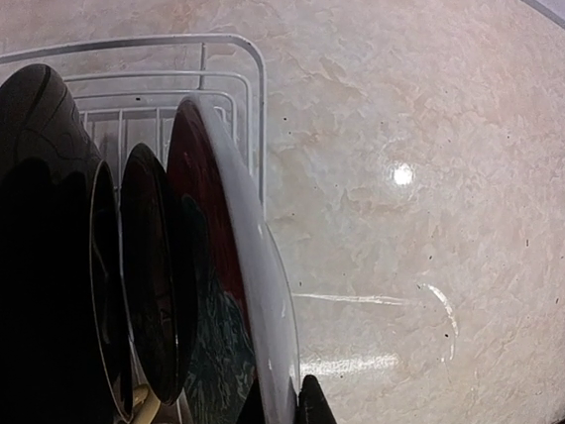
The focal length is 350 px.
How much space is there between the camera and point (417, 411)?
0.346 metres

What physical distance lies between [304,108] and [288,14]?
9.5 centimetres

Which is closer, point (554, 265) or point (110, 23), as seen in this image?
point (110, 23)

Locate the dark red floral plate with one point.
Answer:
(213, 306)

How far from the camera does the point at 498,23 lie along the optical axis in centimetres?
35.3

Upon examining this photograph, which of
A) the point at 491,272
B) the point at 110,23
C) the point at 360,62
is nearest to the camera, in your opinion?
the point at 110,23

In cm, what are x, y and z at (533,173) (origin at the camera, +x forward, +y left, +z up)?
(37.2, -32.5, 5.0)

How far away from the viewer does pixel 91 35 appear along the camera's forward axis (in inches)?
9.97

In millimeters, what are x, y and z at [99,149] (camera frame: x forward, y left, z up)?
(262, 152, 53)

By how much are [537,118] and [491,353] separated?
0.315 m

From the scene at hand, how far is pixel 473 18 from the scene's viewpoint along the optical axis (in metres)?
0.343

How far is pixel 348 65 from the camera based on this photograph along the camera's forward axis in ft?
1.008

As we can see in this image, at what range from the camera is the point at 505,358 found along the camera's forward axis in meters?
0.376

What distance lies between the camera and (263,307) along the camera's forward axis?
0.248ft

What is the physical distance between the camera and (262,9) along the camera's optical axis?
0.287 m

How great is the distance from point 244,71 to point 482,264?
0.325 m

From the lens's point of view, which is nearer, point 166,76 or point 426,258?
point 166,76

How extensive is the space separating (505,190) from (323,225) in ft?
0.777
